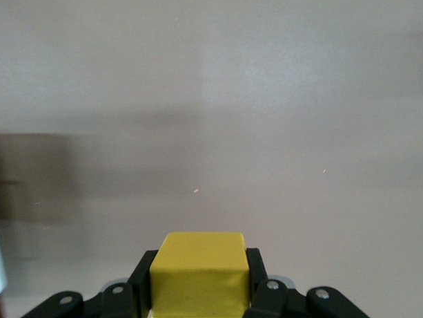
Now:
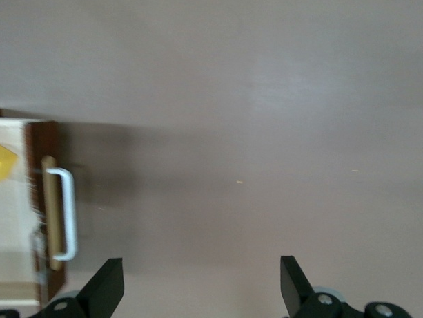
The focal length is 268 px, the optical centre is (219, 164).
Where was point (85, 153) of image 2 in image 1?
[18, 167]
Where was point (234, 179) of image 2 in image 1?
[190, 188]
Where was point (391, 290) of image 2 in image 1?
[369, 294]
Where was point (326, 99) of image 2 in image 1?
[287, 93]
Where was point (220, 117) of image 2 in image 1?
[167, 120]
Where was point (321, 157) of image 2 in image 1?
[285, 158]
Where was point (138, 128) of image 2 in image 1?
[75, 137]
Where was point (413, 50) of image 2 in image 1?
[384, 30]
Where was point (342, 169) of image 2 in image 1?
[310, 171]
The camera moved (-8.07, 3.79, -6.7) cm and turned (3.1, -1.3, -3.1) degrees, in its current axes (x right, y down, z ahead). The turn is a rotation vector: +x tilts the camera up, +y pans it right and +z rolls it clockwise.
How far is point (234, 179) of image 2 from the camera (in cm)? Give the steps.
Match in image 1: (190, 188)
Lens distortion: small
Corrected for the turn = (190, 188) rotated by (-3.1, 1.3, 3.1) degrees = (194, 201)
Disparity in x = 194 - 234 = -40 px
Pixels from centre = 194 - 219 = -25 px
Depth = (focal length × move right - pixels from centre × move ahead) / disparity = (268 × (-8.07) - (-25) × (-6.7)) / (-40) = (-2162.76 - 167.5) / (-40) = -2330.26 / (-40) = 58.3 cm
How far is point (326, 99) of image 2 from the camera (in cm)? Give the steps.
Match in image 1: (287, 93)
Lens distortion: small
Corrected for the turn = (287, 93) rotated by (-3.1, 1.3, 3.1) degrees = (296, 112)
Disparity in x = 296 - 326 = -30 px
Pixels from centre = 296 - 219 = 77 px
Depth = (focal length × move right - pixels from centre × move ahead) / disparity = (268 × (-8.07) - 77 × (-6.7)) / (-30) = (-2162.76 - (-515.9)) / (-30) = -1646.86 / (-30) = 54.9 cm
